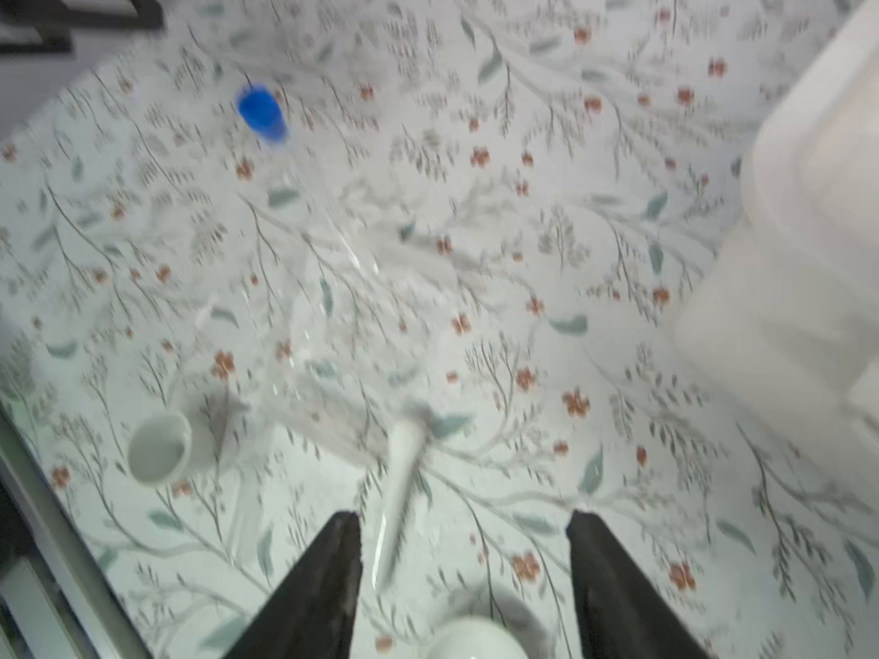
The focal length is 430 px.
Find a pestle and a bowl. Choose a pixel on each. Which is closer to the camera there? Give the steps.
Pestle: pixel (400, 483), depth ≈ 26.5 cm
Bowl: pixel (477, 656), depth ≈ 23.8 cm
Compare the depths: 23.8 < 26.5
Answer: bowl
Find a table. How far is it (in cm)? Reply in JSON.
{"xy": [519, 186], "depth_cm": 34.3}
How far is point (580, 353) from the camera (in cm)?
29.3
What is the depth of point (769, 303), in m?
0.174
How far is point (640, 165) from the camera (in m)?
0.338
